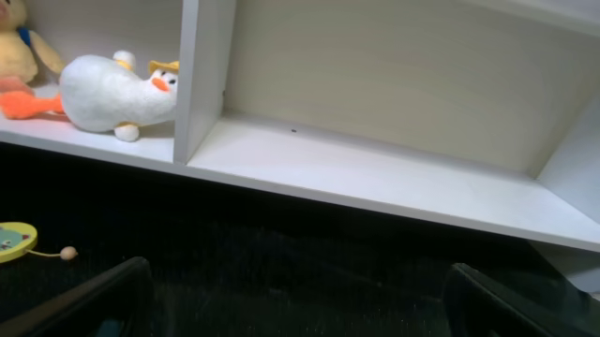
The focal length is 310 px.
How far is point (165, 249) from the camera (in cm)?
29.7
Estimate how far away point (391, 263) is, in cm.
34.4
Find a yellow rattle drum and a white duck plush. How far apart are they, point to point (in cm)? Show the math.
Yellow rattle drum: pixel (14, 238), depth ≈ 26.7 cm
White duck plush: pixel (118, 94), depth ≈ 27.4 cm
Difference in the image plane ≈ 15.5 cm
Depth difference = 27.4 - 26.7 = 0.7 cm
Total distance = sqrt(difference in the image plane^2 + depth difference^2) = sqrt(15.5^2 + 0.7^2) = 15.5 cm
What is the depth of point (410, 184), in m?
0.351
